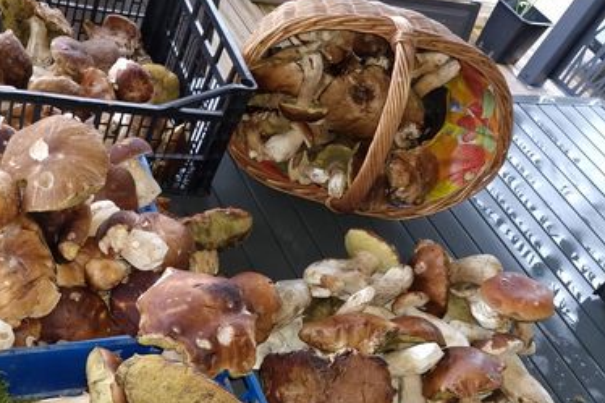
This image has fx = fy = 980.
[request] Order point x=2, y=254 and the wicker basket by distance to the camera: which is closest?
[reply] Point x=2, y=254
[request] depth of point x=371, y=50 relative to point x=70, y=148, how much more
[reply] 17.1 inches
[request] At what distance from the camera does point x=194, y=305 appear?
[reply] 37.6 inches
